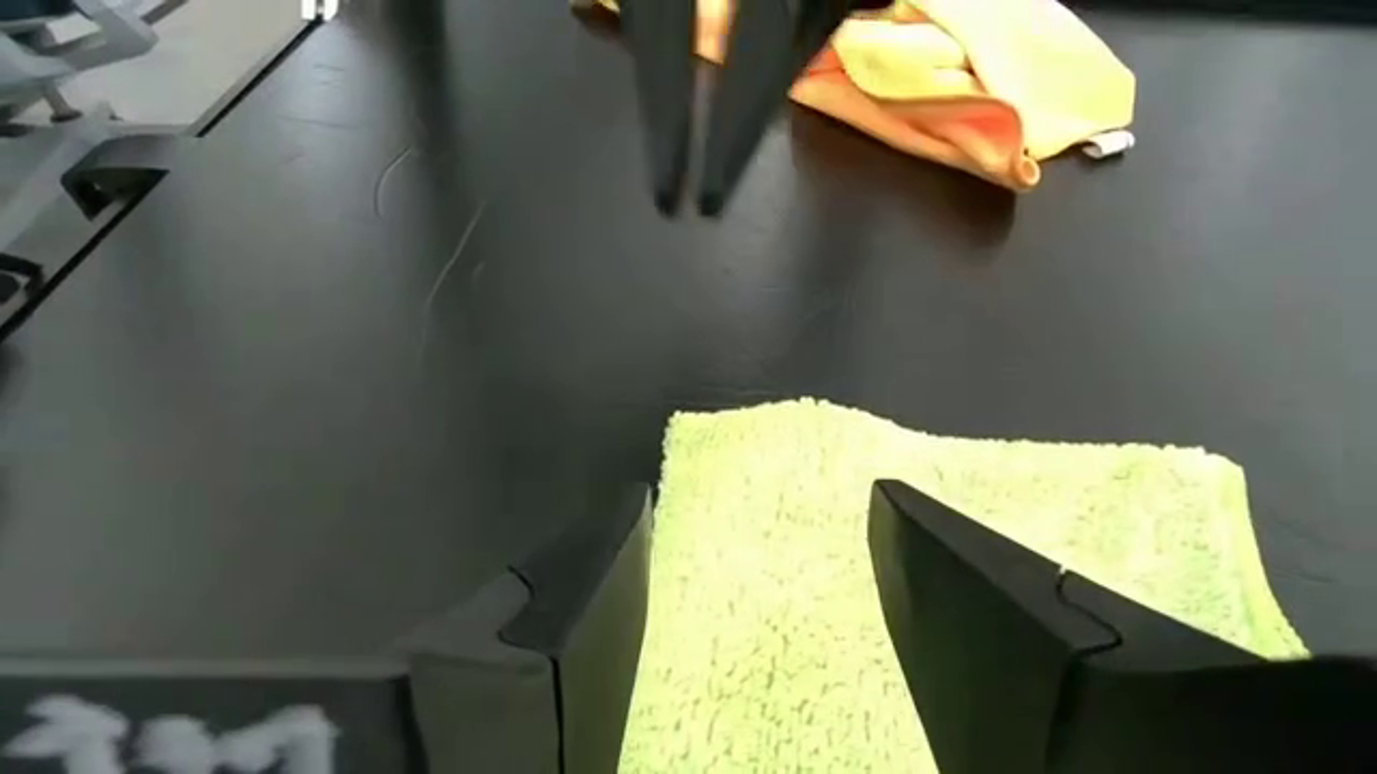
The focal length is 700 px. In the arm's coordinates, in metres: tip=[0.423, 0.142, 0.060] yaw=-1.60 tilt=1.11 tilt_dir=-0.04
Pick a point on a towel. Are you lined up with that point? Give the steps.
Towel: pixel (771, 691)
Where the gripper would land if lowered vertically: (733, 657)
Offset right in the picture ≈ 0.008 m
Offset up in the picture ≈ -0.007 m
Picture right, in the arm's axes = (cos(yaw), sin(yaw)) = (cos(-1.60), sin(-1.60)) = (-0.029, -1.000)
Picture up, in the arm's axes = (-sin(yaw), cos(yaw)) = (1.000, -0.029)
Move = offset right · picture right + offset up · picture up = 0.008 · (-0.029, -1.000) + (-0.007) · (1.000, -0.029) = (-0.007, -0.008) m
Goal = tip + move = (0.423, 0.142) + (-0.007, -0.008) = (0.416, 0.134) m
Length of the move = √((-0.007)² + (-0.008)²) = 0.011 m
Lined up (within 0.02 m)? 0.011 < 0.02, so yes
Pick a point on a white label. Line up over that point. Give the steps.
White label: pixel (78, 734)
Where the gripper would land if lowered vertically: (733, 657)
Offset right in the picture ≈ -0.044 m
Offset up in the picture ≈ -0.049 m
Picture right, in the arm's axes = (cos(yaw), sin(yaw)) = (cos(-1.60), sin(-1.60)) = (-0.029, -1.000)
Picture up, in the arm's axes = (-sin(yaw), cos(yaw)) = (1.000, -0.029)
Move = offset right · picture right + offset up · picture up = -0.044 · (-0.029, -1.000) + (-0.049) · (1.000, -0.029) = (-0.048, 0.045) m
Goal = tip + move = (0.423, 0.142) + (-0.048, 0.045) = (0.375, 0.187) m
Length of the move = √((-0.048)² + 0.045²) = 0.066 m
Lined up before the move (within 0.02 m)? 0.066 ≥ 0.02, so no
